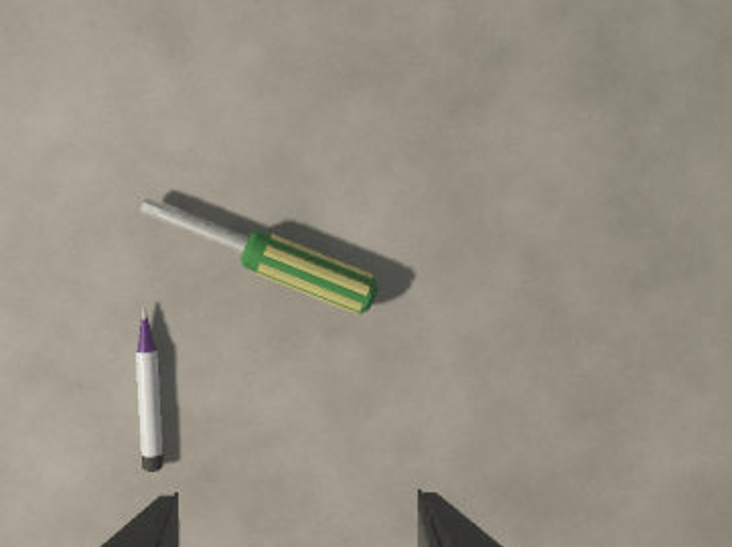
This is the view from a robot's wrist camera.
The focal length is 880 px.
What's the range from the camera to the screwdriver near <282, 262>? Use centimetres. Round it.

43 cm

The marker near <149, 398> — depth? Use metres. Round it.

0.45 m

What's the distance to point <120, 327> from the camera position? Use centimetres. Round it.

45 cm

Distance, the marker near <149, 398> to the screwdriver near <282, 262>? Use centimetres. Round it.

10 cm

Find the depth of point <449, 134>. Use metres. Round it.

0.45 m

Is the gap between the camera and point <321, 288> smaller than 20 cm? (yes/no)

no

